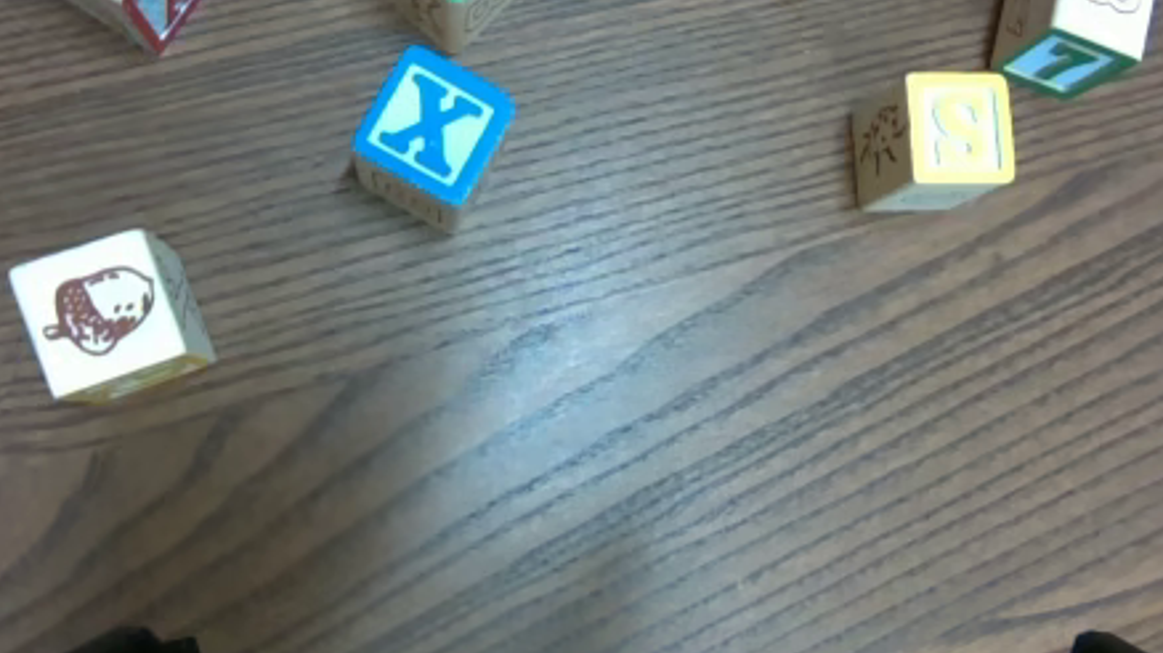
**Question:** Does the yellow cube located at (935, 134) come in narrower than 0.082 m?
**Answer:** yes

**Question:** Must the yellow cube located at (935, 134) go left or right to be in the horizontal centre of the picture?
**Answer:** left

